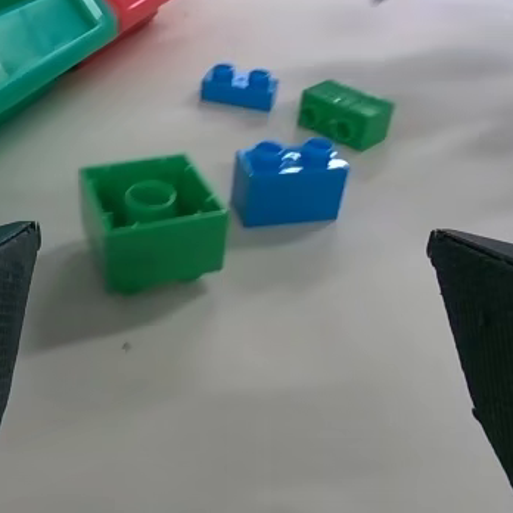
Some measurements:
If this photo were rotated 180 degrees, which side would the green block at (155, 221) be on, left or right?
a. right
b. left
a
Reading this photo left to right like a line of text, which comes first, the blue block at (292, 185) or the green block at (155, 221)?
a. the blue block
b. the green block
b
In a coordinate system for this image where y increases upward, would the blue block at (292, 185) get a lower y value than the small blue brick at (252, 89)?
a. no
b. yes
b
